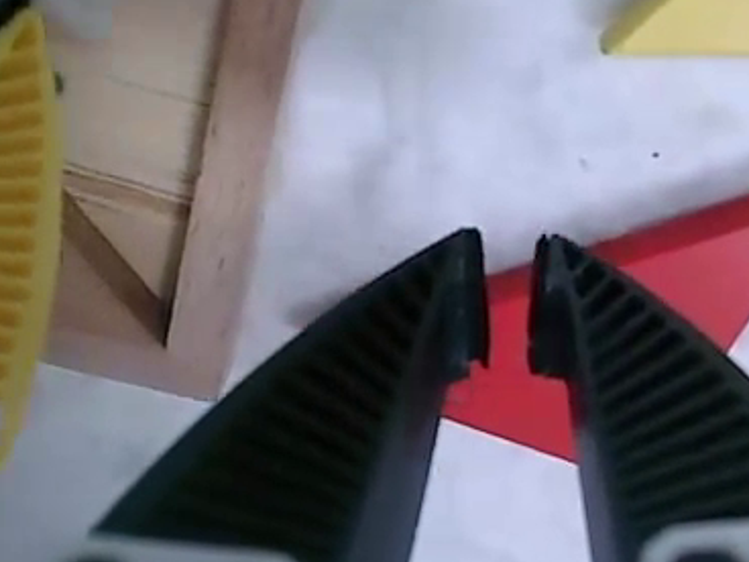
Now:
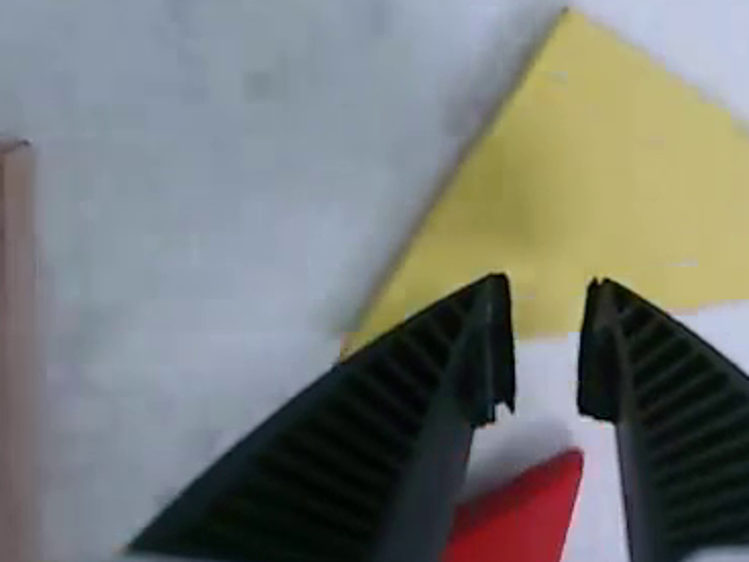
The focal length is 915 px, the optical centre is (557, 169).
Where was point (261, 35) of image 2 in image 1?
out of view
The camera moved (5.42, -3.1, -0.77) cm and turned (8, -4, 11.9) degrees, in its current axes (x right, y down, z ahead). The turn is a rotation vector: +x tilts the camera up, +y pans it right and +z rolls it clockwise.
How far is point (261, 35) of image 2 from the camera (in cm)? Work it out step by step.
Same point in image 1: out of view, so can't triangulate
Depth by eye: about 14.4 cm
